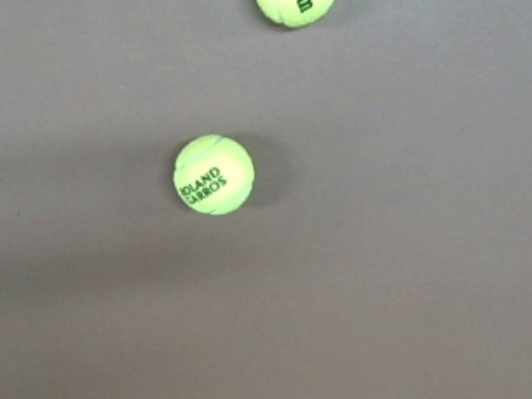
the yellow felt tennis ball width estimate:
69 millimeters
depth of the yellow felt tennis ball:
562 millimeters
